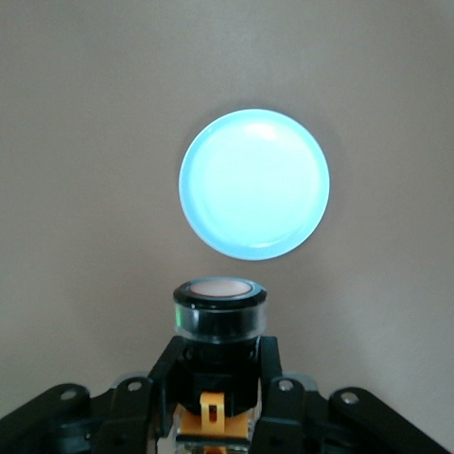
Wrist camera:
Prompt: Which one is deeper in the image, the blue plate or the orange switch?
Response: the blue plate

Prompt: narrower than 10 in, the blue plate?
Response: yes

